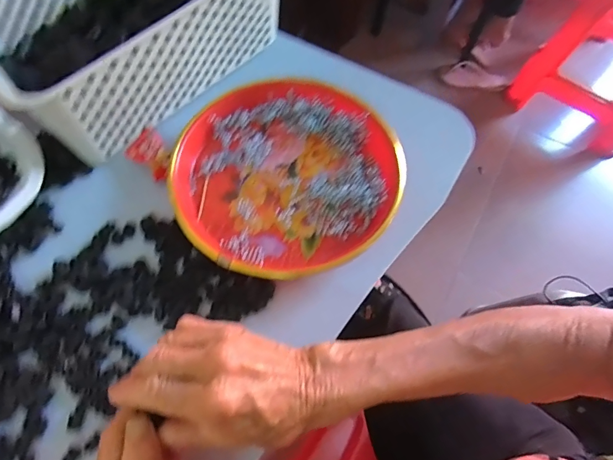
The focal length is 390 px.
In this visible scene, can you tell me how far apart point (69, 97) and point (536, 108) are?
1465 mm

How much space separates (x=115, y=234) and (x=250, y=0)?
0.891 ft

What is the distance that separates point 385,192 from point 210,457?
26.5 centimetres

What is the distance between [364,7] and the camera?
155.9cm

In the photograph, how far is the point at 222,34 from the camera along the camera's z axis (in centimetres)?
40.4

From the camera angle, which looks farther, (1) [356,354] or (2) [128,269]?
(2) [128,269]

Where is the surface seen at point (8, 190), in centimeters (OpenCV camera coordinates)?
(-28.3, -3.8, 35.5)

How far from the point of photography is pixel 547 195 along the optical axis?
135.5 centimetres

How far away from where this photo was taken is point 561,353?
0.281m

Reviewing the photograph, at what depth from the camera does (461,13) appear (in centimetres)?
176.4

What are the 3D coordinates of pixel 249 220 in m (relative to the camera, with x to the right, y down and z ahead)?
(-0.055, -0.009, 0.370)

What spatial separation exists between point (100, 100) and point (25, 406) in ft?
0.854

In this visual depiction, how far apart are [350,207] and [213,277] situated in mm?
145

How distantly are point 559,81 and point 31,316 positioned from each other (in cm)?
156.4

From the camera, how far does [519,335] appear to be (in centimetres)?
28.5

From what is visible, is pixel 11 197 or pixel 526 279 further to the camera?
pixel 526 279

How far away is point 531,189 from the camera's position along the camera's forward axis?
1.347 meters

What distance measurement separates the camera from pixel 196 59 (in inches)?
15.53

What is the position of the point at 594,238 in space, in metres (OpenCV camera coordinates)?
(0.937, 0.029, 1.334)

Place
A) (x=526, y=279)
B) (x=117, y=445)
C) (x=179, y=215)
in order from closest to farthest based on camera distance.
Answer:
1. (x=117, y=445)
2. (x=179, y=215)
3. (x=526, y=279)

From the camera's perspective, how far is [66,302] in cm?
33.2

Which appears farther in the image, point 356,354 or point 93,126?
point 93,126

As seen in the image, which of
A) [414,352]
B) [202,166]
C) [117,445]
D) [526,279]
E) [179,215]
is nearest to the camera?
[117,445]
